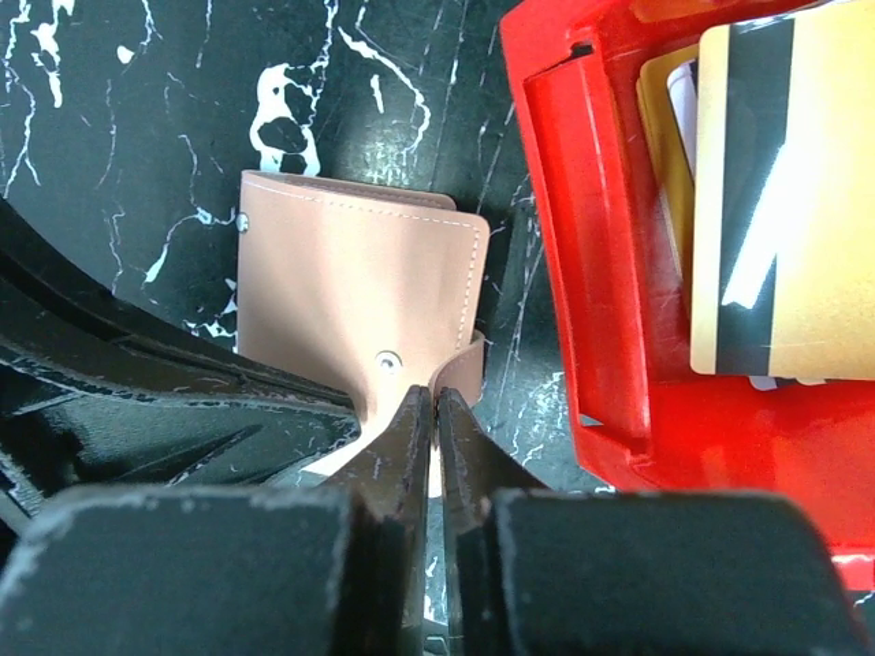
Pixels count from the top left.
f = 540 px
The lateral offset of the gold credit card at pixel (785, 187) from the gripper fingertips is 83 millimetres right.
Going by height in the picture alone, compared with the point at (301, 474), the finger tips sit higher.
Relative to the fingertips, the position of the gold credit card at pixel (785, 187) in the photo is higher.
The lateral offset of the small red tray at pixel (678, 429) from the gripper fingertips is 65 millimetres right.
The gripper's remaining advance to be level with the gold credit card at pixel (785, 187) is 25 millimetres.
